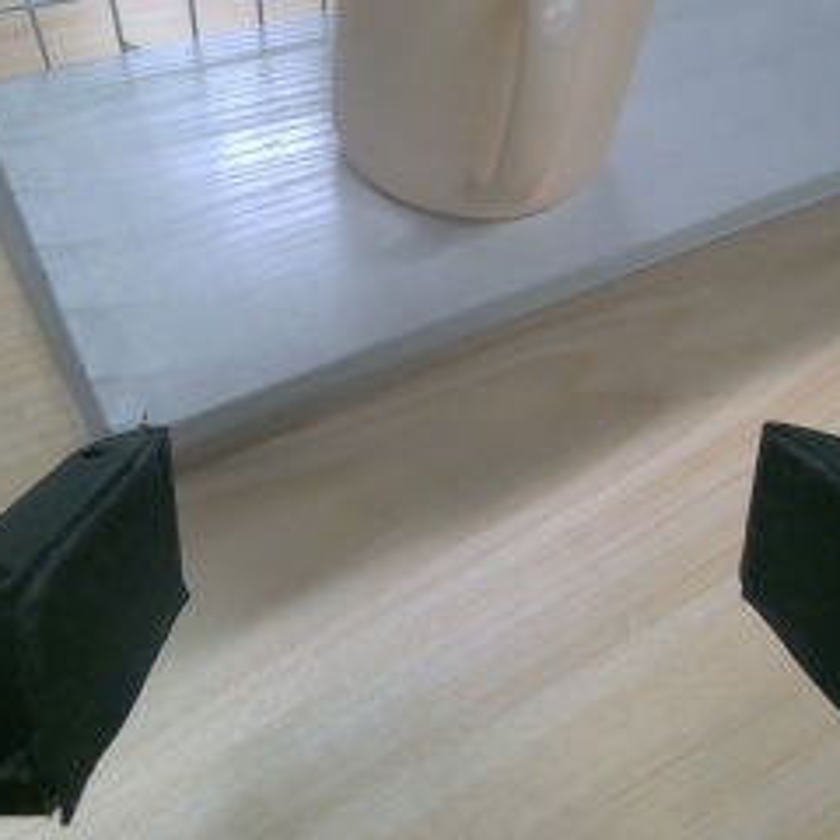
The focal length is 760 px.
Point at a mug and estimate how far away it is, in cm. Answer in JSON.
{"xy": [484, 96], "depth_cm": 17.5}
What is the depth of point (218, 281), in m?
0.201
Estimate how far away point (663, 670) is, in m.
0.164
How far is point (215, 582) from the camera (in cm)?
16.8
